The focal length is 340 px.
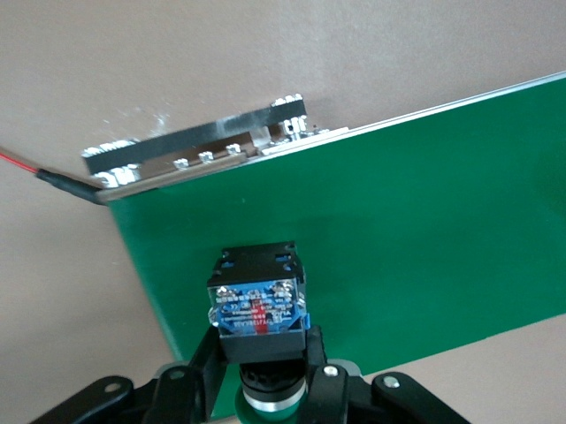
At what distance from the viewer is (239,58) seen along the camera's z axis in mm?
227

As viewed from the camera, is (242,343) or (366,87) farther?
(366,87)

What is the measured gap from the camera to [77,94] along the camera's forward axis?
0.22 metres

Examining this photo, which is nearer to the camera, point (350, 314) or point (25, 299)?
point (350, 314)

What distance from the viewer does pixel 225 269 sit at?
0.15m

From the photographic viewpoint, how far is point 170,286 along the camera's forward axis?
0.20m

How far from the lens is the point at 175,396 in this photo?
100 mm

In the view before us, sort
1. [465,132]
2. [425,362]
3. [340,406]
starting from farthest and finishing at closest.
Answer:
[425,362], [465,132], [340,406]

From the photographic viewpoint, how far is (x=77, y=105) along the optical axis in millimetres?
224

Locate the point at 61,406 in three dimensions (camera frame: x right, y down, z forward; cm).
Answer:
(-6.5, 5.6, 9.9)

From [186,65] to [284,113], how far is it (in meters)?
0.08

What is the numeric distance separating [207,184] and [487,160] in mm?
155

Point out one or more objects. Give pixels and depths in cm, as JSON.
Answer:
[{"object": "button", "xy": [257, 303], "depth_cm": 13.8}]

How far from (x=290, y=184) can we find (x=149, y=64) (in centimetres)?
12.8

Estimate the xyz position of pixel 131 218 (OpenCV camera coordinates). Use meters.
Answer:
(-0.083, 0.001, 0.182)

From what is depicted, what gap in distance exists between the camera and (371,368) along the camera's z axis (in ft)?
0.70

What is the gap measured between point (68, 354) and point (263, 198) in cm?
21.7

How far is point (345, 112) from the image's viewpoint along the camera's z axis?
0.24 meters
